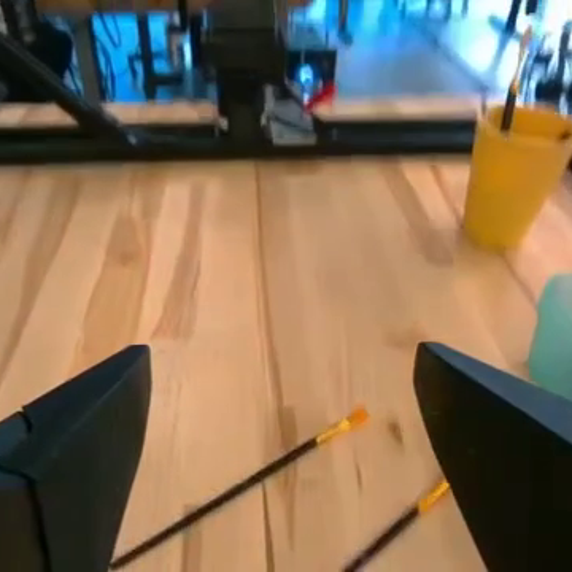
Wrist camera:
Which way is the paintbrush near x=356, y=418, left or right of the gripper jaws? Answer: Should be right.
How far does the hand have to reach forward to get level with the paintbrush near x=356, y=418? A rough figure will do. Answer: That'd be 18 centimetres.
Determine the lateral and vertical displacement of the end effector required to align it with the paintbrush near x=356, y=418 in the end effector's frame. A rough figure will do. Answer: The gripper should go 6 centimetres right and 14 centimetres down.
